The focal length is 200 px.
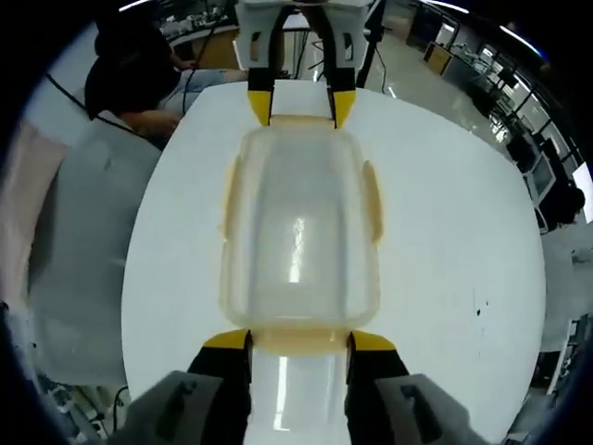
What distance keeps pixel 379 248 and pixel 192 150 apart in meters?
0.334

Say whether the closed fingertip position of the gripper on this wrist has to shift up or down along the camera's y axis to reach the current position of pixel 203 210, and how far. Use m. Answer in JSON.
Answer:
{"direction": "up", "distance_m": 0.091}

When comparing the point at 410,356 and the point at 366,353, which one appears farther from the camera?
the point at 410,356

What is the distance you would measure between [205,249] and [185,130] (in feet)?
0.845

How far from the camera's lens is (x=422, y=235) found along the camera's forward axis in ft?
0.806

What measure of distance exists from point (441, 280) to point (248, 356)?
0.278m

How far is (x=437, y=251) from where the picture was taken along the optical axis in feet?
0.786

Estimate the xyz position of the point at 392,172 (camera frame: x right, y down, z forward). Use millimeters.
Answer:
(152, -104, 276)

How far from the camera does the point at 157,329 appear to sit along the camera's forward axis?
19.2 centimetres

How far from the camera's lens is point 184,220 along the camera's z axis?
0.784ft

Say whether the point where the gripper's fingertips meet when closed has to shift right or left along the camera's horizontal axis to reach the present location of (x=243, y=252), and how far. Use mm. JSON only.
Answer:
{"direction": "left", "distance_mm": 64}

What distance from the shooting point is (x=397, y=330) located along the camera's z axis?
20.6cm

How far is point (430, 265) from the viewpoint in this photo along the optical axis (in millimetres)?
233

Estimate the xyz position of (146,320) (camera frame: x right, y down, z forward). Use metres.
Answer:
(-0.212, 0.116, 0.193)

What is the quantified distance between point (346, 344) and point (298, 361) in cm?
12.3

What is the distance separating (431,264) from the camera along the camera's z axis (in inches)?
9.18

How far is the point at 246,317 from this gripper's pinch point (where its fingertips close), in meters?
0.082

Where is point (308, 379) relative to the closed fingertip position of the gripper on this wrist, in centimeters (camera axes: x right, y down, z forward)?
(0.1, 11.4, 5.9)

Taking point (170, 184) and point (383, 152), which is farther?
point (383, 152)

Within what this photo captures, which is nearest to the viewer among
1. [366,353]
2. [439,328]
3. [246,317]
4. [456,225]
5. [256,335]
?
[366,353]

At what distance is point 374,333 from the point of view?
20.6cm

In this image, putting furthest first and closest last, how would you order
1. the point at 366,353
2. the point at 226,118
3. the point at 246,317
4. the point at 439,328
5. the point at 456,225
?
the point at 226,118, the point at 456,225, the point at 439,328, the point at 246,317, the point at 366,353

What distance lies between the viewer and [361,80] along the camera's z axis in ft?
1.658

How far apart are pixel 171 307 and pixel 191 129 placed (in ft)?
1.042

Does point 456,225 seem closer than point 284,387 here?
No

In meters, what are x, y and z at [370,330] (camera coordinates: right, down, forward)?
(0.088, 0.114, 0.206)

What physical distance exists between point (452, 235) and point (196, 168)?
1.412 feet
